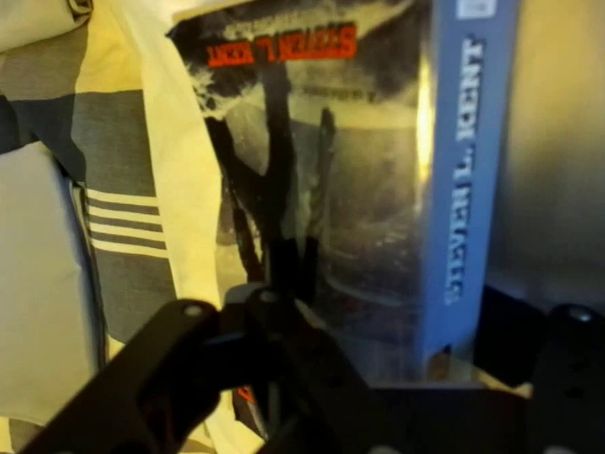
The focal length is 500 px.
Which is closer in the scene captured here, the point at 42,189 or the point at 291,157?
the point at 291,157

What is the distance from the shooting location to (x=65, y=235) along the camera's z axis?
32.7cm

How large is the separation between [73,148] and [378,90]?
9.62 inches

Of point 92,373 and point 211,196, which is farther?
point 92,373

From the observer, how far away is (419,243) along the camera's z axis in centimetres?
12.7

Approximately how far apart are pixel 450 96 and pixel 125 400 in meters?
0.093

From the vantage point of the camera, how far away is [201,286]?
9.34 inches

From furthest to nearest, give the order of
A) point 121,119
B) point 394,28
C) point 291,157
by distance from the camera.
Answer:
point 121,119 → point 291,157 → point 394,28

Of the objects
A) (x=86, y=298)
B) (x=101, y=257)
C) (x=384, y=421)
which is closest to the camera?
(x=384, y=421)

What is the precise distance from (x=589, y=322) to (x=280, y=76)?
9.7cm

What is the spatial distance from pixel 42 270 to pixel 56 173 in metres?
0.075

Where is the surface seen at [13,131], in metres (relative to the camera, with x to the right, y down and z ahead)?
(-0.204, -0.068, 0.333)

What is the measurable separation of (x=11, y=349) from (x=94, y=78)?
0.761ft

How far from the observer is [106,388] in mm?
90

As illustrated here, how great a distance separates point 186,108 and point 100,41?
0.448ft

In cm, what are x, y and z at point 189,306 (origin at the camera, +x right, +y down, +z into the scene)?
(-2.7, 1.9, 11.7)

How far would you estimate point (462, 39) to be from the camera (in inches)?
4.41

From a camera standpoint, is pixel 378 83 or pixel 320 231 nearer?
pixel 378 83

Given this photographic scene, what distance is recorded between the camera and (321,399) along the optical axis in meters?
0.083

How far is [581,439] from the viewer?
0.251 ft

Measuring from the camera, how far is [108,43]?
284 millimetres

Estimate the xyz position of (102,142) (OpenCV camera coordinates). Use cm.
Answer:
(-11.8, -5.0, 28.4)

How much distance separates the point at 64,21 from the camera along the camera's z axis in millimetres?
287
